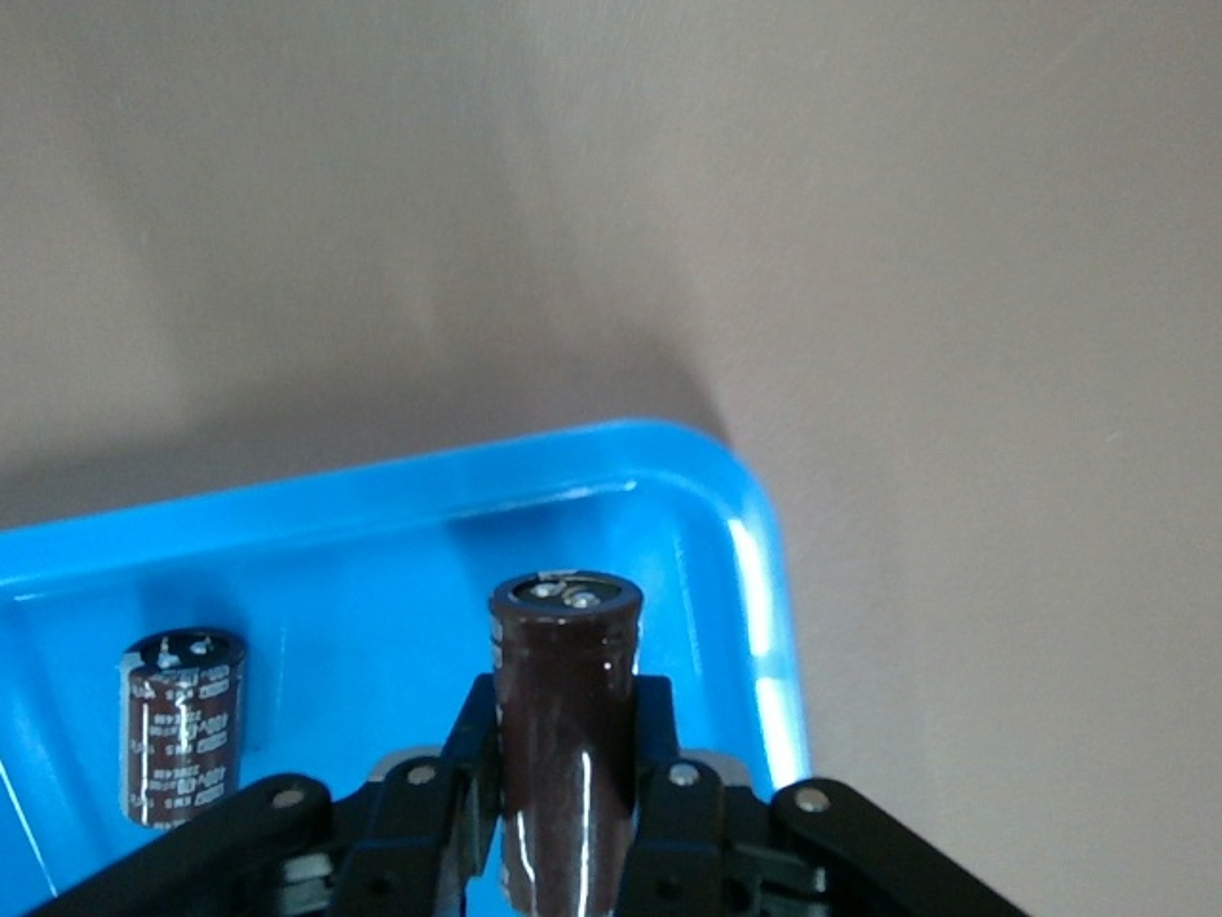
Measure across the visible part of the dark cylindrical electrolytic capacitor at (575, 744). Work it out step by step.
Real size ≈ 2.4 cm
Edge pixels: (503, 744), (632, 744)
Size in pixels = 632 - 503 = 129 px
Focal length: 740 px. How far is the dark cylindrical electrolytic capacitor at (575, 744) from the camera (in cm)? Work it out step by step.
Depth = focal length * real size / size in pixels = 740 * 2.4 / 129 = 13.8 cm
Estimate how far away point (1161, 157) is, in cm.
19.4
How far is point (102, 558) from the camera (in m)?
0.176
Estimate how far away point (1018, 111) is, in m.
0.191
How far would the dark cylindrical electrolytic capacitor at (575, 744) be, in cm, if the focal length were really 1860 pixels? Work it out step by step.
Depth = focal length * real size / size in pixels = 1860 * 2.4 / 129 = 34.6 cm
